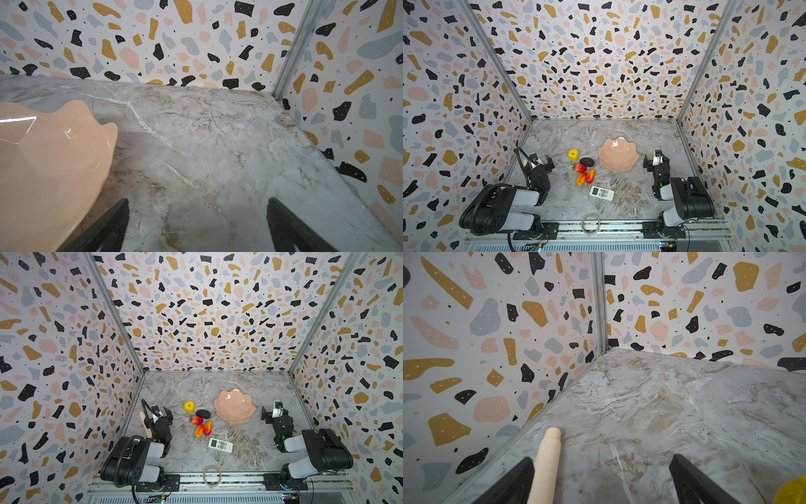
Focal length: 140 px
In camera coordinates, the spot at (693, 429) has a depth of 23.0 centimeters.
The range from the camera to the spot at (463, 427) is 22.4 centimeters.
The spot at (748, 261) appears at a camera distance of 30.1 centimeters.
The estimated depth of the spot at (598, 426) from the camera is 24.8 centimeters.
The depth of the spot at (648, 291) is 41.1 centimeters.
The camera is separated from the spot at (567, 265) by 33.9 centimeters.
